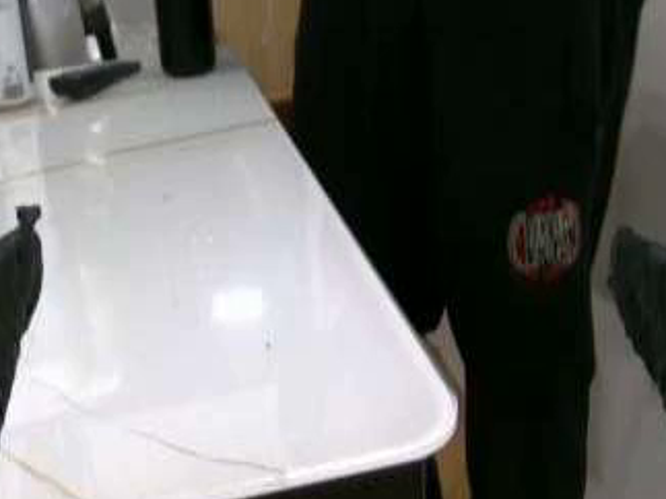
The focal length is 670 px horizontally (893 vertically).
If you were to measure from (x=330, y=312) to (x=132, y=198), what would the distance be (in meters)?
0.211

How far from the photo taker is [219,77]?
79.1cm

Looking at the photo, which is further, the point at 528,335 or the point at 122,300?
the point at 528,335

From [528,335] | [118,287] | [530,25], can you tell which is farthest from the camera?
[528,335]

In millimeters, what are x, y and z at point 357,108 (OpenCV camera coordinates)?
(24, -115, 735)

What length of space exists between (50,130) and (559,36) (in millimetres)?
494

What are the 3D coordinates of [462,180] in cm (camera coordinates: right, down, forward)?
(12.7, -5.2, 68.9)

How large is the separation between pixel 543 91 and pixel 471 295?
17.9cm

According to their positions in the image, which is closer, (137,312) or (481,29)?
(137,312)

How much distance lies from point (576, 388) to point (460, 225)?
20.1cm

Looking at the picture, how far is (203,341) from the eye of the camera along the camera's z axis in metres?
0.336

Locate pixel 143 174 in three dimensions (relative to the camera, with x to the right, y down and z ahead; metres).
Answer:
(-0.157, -0.046, 0.537)

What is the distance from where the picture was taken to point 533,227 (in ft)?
2.244

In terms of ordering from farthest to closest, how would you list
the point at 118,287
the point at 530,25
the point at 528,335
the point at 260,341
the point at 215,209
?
1. the point at 528,335
2. the point at 530,25
3. the point at 215,209
4. the point at 118,287
5. the point at 260,341

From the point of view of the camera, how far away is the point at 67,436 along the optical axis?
27.9cm

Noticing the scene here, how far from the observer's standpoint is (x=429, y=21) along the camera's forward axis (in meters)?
0.658

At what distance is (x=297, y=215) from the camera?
455 mm

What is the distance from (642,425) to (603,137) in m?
0.470

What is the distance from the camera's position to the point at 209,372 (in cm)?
31.4

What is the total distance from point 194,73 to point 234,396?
565 millimetres

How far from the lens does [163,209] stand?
47.5 cm

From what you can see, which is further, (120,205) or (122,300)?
(120,205)

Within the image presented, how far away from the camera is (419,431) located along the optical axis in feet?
0.912
